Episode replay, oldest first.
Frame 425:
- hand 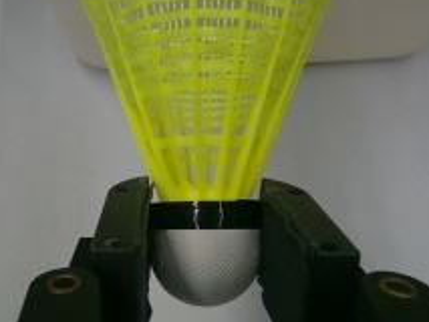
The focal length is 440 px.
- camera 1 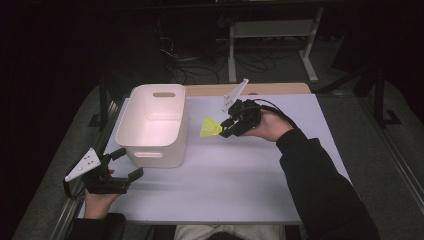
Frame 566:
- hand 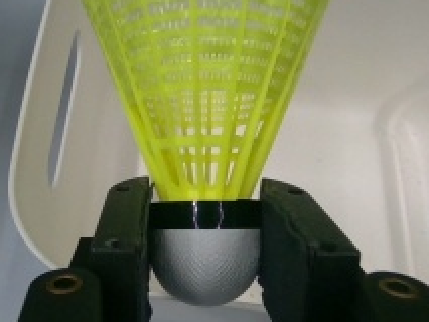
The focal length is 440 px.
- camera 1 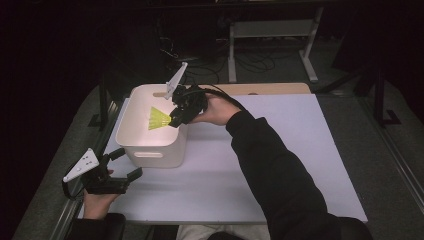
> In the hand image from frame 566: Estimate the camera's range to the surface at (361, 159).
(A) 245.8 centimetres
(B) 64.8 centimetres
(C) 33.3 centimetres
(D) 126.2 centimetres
(C)
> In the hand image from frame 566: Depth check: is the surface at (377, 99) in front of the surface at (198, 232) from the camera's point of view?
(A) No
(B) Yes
(A)
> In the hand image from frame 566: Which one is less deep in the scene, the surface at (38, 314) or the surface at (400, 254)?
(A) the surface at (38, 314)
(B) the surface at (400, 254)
(A)
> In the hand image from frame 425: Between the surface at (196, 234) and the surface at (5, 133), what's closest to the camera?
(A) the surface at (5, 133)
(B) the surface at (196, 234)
(B)
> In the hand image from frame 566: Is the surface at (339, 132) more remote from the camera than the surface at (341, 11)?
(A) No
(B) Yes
(B)
